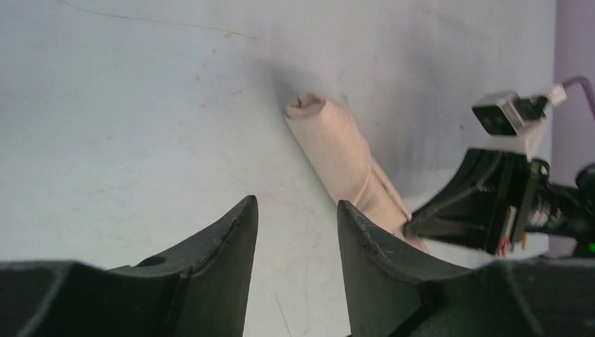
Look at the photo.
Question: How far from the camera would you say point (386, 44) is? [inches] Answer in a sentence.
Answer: Along the camera's viewing axis, point (386, 44) is 14.2 inches out.

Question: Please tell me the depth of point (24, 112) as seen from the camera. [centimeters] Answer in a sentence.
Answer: The z-distance from the camera to point (24, 112) is 18.6 centimeters.

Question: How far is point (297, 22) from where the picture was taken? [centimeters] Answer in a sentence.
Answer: The range from the camera to point (297, 22) is 29.2 centimeters.

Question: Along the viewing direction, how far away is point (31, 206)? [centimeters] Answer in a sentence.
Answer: From where the picture was taken, point (31, 206) is about 18.9 centimeters away.

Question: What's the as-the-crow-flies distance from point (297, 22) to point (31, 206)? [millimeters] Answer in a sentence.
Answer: Taking depth into account, point (297, 22) and point (31, 206) are 258 millimeters apart.

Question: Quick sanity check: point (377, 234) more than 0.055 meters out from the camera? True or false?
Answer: true

